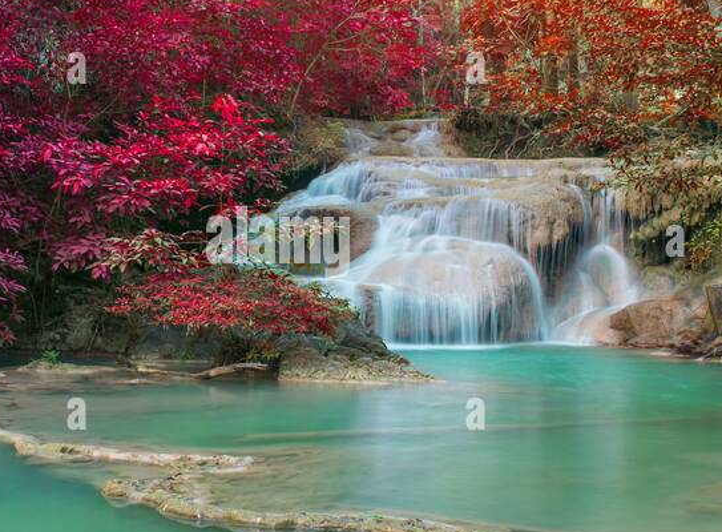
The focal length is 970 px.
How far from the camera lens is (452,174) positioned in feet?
56.4

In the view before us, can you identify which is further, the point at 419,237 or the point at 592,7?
the point at 419,237

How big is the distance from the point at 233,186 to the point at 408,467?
5.27 metres

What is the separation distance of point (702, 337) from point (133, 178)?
733 centimetres

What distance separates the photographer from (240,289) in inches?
366

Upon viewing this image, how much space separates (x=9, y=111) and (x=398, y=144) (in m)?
11.1

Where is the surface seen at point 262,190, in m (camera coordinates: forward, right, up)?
(16.38, -1.70, 1.26)

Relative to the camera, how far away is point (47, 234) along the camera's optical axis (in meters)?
9.87

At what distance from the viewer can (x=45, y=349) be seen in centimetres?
1080

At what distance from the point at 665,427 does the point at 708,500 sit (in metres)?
2.36

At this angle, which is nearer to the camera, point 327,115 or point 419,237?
point 419,237

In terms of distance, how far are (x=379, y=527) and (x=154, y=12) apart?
884 cm

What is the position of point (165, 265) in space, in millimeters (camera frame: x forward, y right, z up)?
(9551, -1971, 3)

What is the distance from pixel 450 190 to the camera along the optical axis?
52.5 feet

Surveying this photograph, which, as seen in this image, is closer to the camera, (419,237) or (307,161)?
(419,237)

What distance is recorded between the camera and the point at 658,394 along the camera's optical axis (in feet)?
28.9

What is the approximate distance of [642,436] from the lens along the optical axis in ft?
21.4

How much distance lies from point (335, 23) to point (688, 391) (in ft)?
31.8

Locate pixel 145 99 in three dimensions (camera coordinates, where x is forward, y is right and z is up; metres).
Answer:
(11.44, -2.59, 1.98)

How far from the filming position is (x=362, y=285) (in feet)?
43.8

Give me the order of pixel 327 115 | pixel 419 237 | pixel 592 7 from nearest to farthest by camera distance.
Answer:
1. pixel 592 7
2. pixel 419 237
3. pixel 327 115

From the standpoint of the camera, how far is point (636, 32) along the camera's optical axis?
334 inches

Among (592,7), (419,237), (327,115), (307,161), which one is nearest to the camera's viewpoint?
(592,7)
